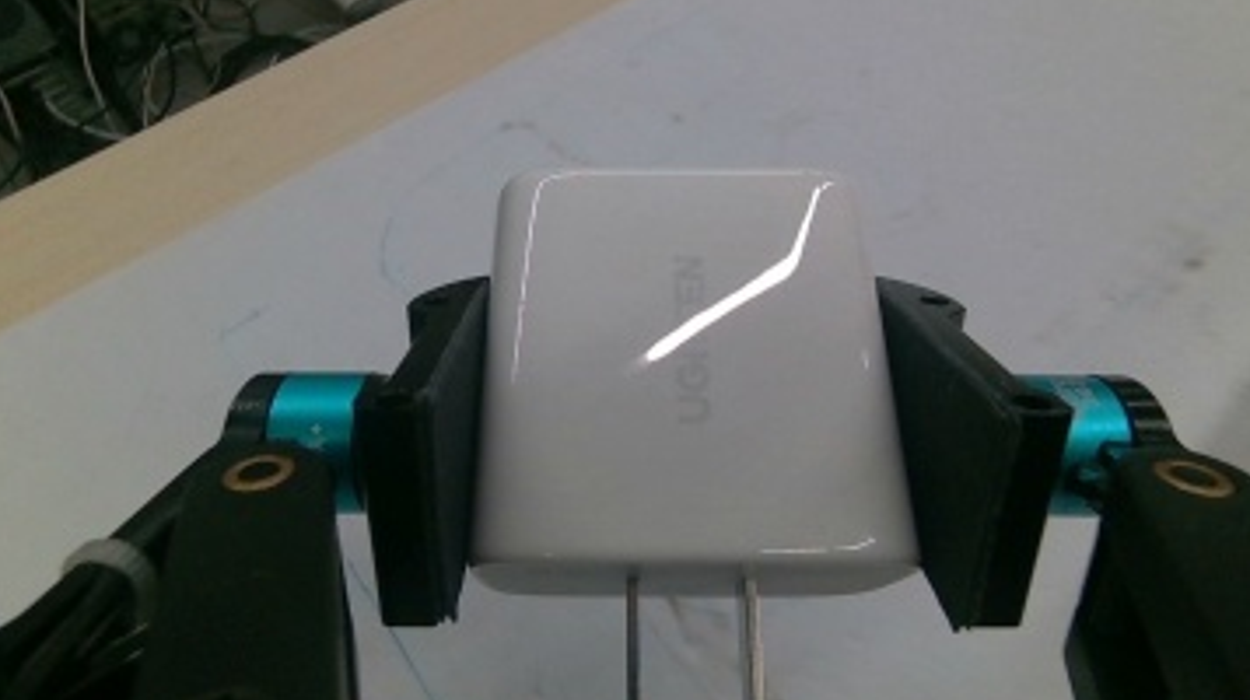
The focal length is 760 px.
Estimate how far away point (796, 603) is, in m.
0.177
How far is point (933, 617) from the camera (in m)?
0.174
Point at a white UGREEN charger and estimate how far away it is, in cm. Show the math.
Pixel: (695, 460)
Edge pixels: (481, 453), (898, 453)
Size in pixels = 898 − 481 = 417 px
True size ≈ 4.8 cm
Depth = focal length × true size ÷ size in pixels = 760 × 4.8 ÷ 417 = 8.7 cm
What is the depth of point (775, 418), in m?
0.088
